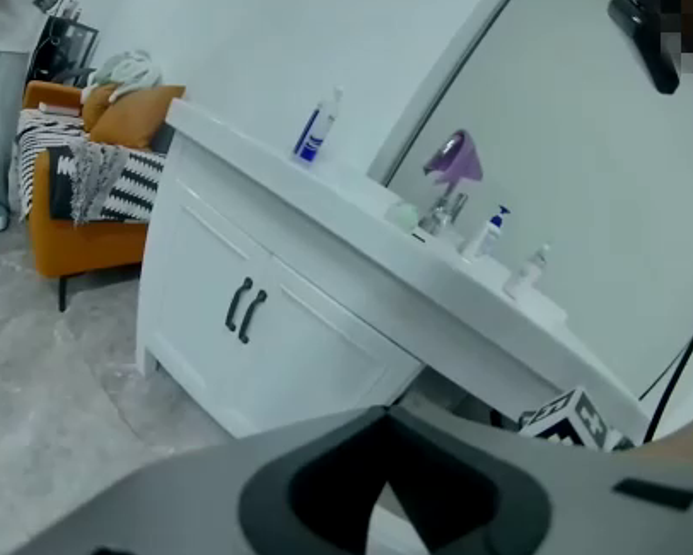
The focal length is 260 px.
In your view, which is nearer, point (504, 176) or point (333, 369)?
point (333, 369)

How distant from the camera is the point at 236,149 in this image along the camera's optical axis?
35.7cm

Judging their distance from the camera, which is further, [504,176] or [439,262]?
[504,176]

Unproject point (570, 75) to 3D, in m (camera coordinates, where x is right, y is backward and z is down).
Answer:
(0.774, -0.572, -0.751)

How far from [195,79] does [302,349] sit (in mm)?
1403

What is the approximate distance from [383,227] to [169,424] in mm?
821

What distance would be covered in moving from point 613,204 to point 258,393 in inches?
48.63

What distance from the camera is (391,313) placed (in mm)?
358

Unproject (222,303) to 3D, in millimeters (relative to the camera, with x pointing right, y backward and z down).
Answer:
(-241, -487, 48)

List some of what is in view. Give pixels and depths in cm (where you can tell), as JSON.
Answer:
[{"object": "standing person", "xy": [9, 31]}, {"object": "white sink counter", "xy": [357, 236], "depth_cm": 31.2}, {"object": "orange sofa", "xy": [89, 250]}]

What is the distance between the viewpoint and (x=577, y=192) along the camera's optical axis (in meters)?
0.658

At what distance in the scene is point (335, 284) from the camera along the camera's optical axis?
1.255 ft

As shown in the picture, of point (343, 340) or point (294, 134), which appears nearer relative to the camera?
point (343, 340)

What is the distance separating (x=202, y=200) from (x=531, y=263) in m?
0.781

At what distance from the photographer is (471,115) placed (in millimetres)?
765

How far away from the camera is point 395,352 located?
0.369m

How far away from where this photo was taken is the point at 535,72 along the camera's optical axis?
0.629 m

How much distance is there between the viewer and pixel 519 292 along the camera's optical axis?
1.985 feet
